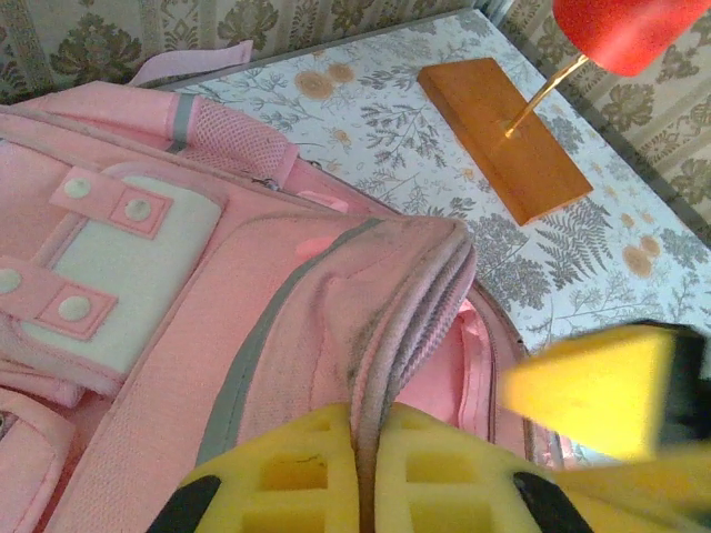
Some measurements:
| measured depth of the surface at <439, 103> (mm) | 488 |
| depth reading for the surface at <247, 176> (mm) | 306 |
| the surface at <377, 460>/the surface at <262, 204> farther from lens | surface at <262, 204> |
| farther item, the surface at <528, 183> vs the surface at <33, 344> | surface at <528, 183> |
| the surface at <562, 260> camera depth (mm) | 452 |
